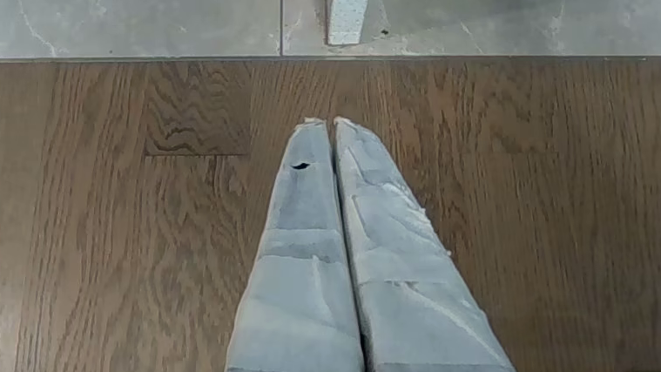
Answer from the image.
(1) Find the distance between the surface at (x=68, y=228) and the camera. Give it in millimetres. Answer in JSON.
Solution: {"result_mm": 661}
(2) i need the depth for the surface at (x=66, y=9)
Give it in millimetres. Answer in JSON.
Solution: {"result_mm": 742}
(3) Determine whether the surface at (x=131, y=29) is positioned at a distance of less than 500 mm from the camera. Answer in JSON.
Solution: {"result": false}
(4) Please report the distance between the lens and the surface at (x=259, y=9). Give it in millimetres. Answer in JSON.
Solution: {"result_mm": 762}
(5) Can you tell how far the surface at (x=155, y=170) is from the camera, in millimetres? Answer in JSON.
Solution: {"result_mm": 690}
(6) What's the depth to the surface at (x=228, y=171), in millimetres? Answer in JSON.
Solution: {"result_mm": 697}
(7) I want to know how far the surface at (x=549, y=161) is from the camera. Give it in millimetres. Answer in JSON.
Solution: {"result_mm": 731}
